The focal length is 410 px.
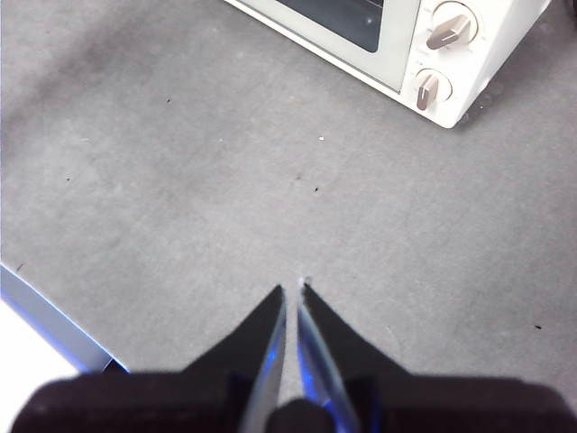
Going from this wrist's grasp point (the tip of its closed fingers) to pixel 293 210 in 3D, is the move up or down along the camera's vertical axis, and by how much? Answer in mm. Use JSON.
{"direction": "up", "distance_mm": 31}

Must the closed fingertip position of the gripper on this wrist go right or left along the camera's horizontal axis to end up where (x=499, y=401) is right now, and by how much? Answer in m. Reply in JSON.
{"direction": "right", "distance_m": 0.027}

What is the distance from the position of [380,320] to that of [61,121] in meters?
0.441

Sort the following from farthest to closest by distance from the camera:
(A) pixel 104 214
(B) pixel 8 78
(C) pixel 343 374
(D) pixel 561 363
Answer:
(B) pixel 8 78 > (A) pixel 104 214 > (D) pixel 561 363 > (C) pixel 343 374

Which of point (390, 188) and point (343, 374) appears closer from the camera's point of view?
point (343, 374)

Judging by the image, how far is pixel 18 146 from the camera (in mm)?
494

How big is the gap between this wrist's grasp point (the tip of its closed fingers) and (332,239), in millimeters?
293

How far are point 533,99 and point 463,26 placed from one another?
0.698 feet

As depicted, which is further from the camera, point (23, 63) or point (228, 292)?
point (23, 63)

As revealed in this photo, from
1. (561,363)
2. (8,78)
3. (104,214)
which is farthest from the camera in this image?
(8,78)

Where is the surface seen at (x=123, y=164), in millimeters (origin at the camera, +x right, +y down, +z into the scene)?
(-201, -59, 474)

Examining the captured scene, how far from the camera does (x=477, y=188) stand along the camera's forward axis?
1.404 ft

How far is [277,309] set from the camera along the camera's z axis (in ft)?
0.355

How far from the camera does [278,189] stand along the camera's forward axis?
0.448 m

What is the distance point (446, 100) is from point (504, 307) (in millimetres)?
203

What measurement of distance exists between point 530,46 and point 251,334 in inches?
20.96

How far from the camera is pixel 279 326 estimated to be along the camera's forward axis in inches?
4.00

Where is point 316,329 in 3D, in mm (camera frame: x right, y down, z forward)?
(5, 27, 97)

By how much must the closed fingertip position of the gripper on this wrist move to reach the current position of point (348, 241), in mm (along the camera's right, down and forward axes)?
(55, 1, 288)

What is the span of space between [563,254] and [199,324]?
364mm

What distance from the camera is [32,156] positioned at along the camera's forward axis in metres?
0.488

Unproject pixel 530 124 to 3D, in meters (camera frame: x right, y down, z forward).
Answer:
(0.257, -0.100, 0.448)

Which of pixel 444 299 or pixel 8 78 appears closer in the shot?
pixel 444 299

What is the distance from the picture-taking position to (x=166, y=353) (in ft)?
1.314

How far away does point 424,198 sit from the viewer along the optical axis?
1.410 ft

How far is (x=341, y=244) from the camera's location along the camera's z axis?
1.382 feet

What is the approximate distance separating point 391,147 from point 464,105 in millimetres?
89
